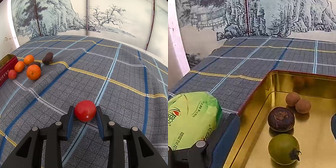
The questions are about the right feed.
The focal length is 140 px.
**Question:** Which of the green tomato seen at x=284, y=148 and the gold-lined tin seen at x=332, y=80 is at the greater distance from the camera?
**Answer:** the gold-lined tin

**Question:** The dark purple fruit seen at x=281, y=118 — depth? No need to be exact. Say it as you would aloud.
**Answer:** eighteen centimetres

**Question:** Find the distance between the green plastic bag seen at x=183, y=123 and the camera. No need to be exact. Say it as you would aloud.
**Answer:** fifteen centimetres

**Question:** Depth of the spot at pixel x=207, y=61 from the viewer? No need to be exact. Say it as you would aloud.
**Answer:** forty-five centimetres

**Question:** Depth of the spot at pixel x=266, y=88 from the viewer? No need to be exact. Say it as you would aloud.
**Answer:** twenty-three centimetres

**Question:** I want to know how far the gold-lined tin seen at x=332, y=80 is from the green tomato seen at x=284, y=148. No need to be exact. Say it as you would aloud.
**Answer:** fourteen centimetres

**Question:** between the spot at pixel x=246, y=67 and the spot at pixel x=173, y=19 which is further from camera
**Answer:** the spot at pixel x=173, y=19

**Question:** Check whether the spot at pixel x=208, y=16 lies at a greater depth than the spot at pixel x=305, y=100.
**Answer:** yes

